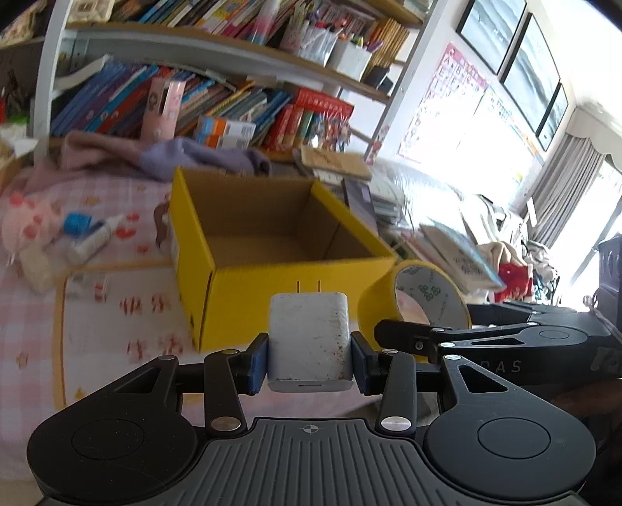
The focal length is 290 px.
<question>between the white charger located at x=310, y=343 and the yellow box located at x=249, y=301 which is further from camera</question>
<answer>yellow box</answer>
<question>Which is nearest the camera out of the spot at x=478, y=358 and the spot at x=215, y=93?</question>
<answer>spot at x=478, y=358</answer>
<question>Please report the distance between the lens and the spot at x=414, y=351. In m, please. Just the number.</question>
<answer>0.154</answer>
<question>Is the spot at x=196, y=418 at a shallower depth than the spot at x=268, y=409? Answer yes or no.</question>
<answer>yes</answer>
